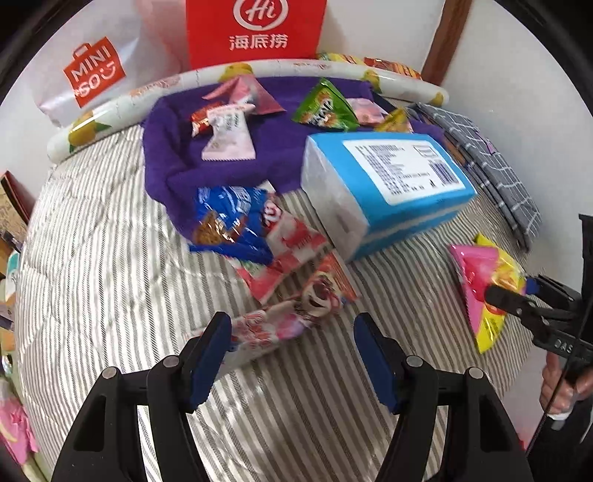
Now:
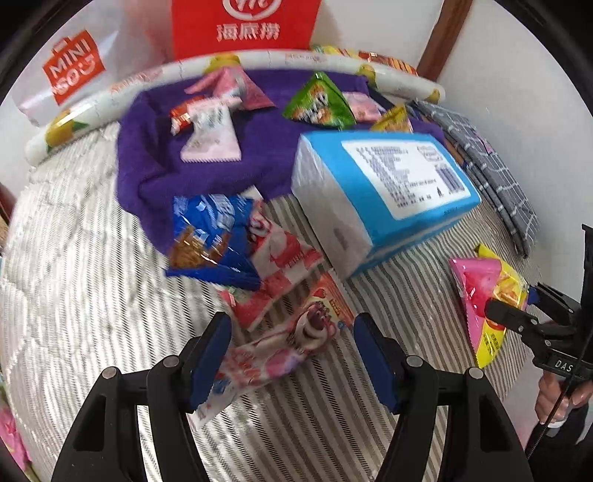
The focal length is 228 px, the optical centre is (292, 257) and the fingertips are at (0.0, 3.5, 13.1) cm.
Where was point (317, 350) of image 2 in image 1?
[322, 320]
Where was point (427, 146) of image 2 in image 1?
[423, 144]
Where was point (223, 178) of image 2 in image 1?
[239, 174]
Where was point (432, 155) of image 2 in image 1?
[427, 152]
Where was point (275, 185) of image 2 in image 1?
[286, 180]
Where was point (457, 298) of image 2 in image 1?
[456, 284]
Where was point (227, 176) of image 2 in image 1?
[243, 172]
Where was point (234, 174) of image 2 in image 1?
[249, 171]
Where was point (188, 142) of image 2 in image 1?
[208, 143]
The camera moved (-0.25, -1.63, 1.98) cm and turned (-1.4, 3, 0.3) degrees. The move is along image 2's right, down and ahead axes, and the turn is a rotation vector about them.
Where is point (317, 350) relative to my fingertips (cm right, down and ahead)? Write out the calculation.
Same point in image 1: (322, 320)
Lens distortion: too large to triangulate
Depth ≈ 13.2 cm
Right of the camera ≈ 1.5 cm
Down from the camera ≈ 5.7 cm
From the fingertips = (right, down, depth) - fingertips = (1.5, 5.7, 13.2) - (0.0, 3.5, 13.1) = (1.5, 2.2, 0.1) cm
Is that point where the fingertips would close? no
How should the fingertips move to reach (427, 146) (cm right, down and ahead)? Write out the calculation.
Same point in image 1: (423, 144)
Lens distortion: large, but it has little effect on this depth
Without the rotation = (423, 144) rotated by (1.4, -3, -0.3) degrees = (408, 140)
Shift in x = 408 - 427 = -19 px
Pixels from centre = 408 - 292 = 116 px
Depth = (focal length · move right - pixels from centre · move ahead) / shift = (228 · (-0.25) - 116 · 1.98) / (-19) = (-57 - 229.68) / (-19) = -286.68 / (-19) = 15.1 cm
Right of the camera ≈ 11.4 cm
Down from the camera ≈ -9.4 cm
From the fingertips = (right, down, depth) - fingertips = (11.4, -9.4, 15.1) - (0.0, 3.5, 13.1) = (11.4, -12.9, 2.0) cm
Is that point where the fingertips would close? no
